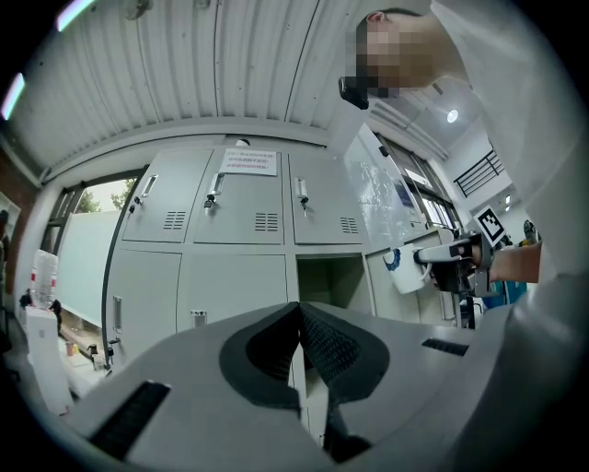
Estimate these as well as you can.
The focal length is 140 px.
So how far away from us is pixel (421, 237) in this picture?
0.310 meters
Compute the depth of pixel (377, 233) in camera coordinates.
0.576 meters
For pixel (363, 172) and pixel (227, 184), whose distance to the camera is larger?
pixel (363, 172)
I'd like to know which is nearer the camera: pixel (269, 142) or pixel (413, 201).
pixel (269, 142)
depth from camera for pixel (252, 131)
1.172 meters
